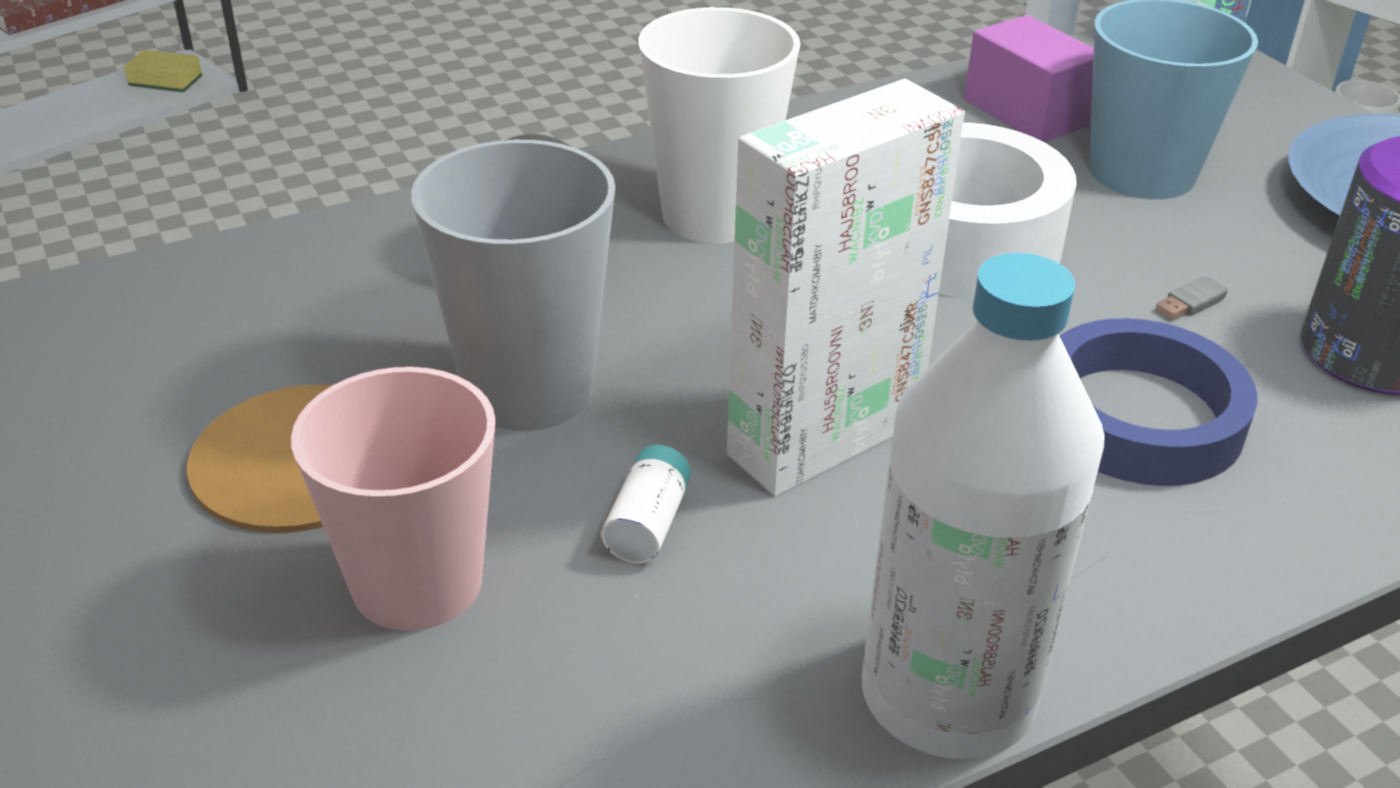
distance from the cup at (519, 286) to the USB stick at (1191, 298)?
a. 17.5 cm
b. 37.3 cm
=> b
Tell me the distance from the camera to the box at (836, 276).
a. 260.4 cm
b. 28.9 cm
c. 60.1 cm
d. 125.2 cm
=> c
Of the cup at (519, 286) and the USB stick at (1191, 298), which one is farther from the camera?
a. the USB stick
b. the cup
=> a
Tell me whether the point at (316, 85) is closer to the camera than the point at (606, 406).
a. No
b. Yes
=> a
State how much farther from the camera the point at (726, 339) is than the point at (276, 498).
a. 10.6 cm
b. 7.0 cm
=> a
